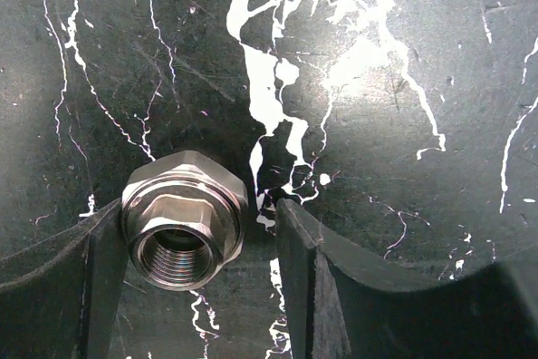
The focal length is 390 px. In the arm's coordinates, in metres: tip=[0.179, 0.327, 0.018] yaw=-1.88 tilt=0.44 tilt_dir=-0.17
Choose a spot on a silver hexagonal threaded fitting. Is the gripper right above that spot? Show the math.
Silver hexagonal threaded fitting: pixel (183, 200)
Where the gripper would land: (201, 208)
Error right in the picture ≈ -0.003 m
Error up in the picture ≈ 0.017 m
Picture right, in the arm's axes = (cos(yaw), sin(yaw)) = (cos(-1.88), sin(-1.88)) = (-0.304, -0.953)
Picture up, in the arm's axes = (-sin(yaw), cos(yaw)) = (0.953, -0.304)
Move = error right × picture right + error up × picture up = -0.003 × (-0.304, -0.953) + 0.017 × (0.953, -0.304) = (0.017, -0.002) m
New position = tip + move = (0.179, 0.327) + (0.017, -0.002) = (0.196, 0.325) m
Length of the move = √(0.017² + (-0.002)²) = 0.017 m
Lined up (within 0.02 m)? 0.017 < 0.02, so yes
